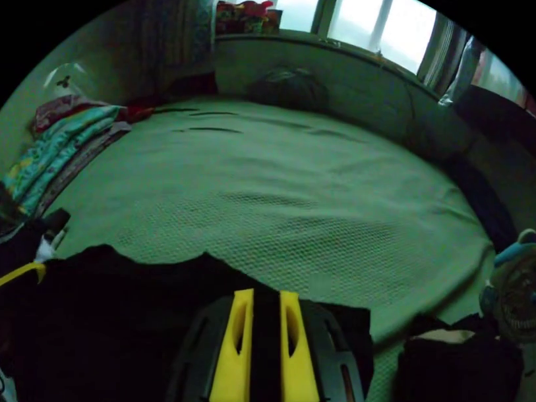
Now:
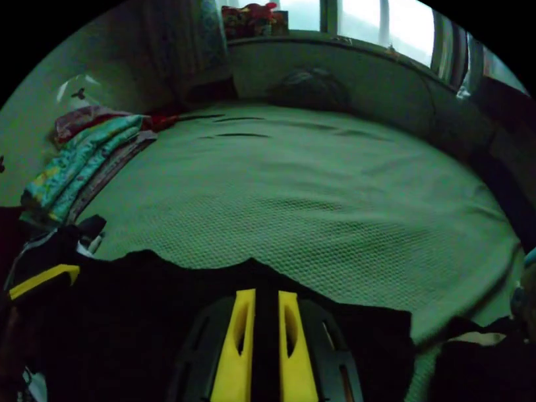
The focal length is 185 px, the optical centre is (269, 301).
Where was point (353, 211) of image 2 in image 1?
[316, 207]
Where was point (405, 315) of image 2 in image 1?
[364, 313]
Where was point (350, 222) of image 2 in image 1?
[312, 218]
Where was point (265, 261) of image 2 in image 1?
[219, 256]
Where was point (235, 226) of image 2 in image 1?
[194, 220]
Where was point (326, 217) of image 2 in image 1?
[287, 213]
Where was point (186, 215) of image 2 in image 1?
[148, 208]
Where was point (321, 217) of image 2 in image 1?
[282, 213]
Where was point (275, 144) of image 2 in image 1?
[246, 140]
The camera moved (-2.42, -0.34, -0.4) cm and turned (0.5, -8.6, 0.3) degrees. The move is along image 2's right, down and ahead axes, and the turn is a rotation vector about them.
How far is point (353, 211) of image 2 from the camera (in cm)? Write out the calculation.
Match in image 1: (316, 207)
Lens distortion: too large to triangulate
Depth by eye: about 29.9 cm
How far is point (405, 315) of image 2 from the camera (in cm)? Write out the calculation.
Match in image 1: (364, 313)
Lens distortion: too large to triangulate
Depth by eye: about 18.6 cm
